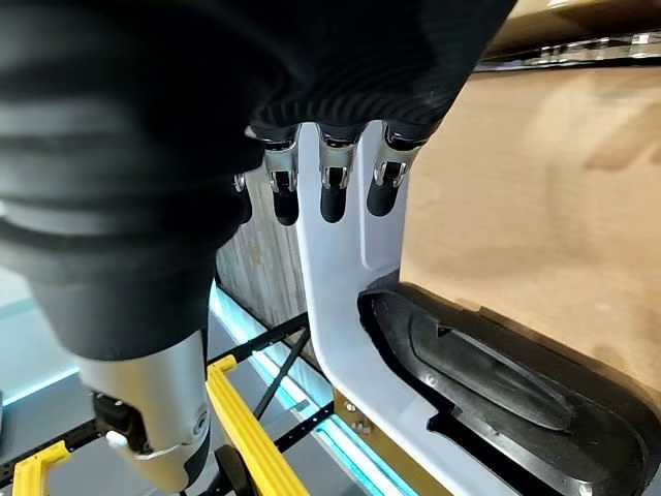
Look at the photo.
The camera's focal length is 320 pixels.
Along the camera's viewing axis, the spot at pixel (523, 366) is 242 mm out.
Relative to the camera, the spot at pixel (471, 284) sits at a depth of 288 mm.
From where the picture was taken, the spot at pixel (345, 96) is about 72 mm away.
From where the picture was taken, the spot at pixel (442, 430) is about 305 mm away.
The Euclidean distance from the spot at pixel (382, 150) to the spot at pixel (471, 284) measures 201 mm.
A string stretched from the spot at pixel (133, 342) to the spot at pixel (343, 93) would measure 66 mm.
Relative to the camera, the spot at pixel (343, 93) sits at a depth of 71 mm.
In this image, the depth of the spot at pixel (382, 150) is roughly 133 mm.
